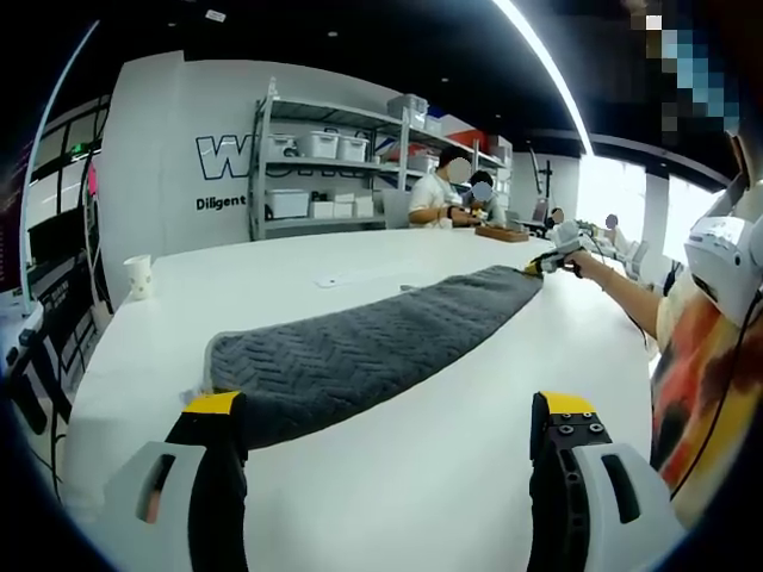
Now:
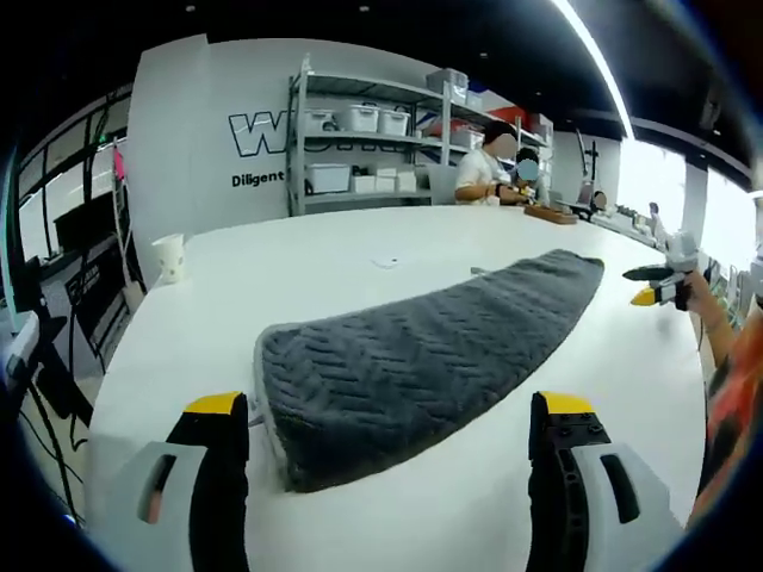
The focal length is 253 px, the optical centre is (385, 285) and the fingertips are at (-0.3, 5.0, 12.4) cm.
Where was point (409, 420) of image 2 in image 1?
[312, 399]
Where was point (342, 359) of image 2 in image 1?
[271, 357]
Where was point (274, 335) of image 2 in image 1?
[222, 340]
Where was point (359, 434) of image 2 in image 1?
[275, 408]
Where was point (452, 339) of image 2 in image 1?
[364, 342]
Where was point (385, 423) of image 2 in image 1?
[296, 401]
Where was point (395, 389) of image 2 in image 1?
[308, 378]
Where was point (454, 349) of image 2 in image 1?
[364, 350]
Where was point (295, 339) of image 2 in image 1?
[238, 342]
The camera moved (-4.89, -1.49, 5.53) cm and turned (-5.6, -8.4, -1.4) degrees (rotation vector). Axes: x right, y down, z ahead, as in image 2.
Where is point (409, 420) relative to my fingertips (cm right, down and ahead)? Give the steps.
Same point in image 1: (312, 399)
Lens distortion: too large to triangulate
Estimated depth ≈ 15.5 cm
Right of the camera ≈ 1.6 cm
Down from the camera ≈ 9.2 cm
From the fingertips = (right, down, depth) - fingertips = (1.6, 9.2, 15.5) - (-0.3, 5.0, 12.4) = (1.9, 4.2, 3.1) cm
Would closing now pinch that exact spot? no
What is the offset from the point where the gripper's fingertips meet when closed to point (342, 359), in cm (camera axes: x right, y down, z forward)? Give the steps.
Same point in image 1: (271, 357)
Lens distortion: too large to triangulate
Estimated depth ≈ 21.6 cm
Right of the camera ≈ -3.8 cm
Down from the camera ≈ 6.6 cm
From the fingertips = (right, down, depth) - fingertips = (-3.8, 6.6, 21.6) - (-0.3, 5.0, 12.4) = (-3.5, 1.6, 9.2) cm
Would closing now pinch that exact spot? no
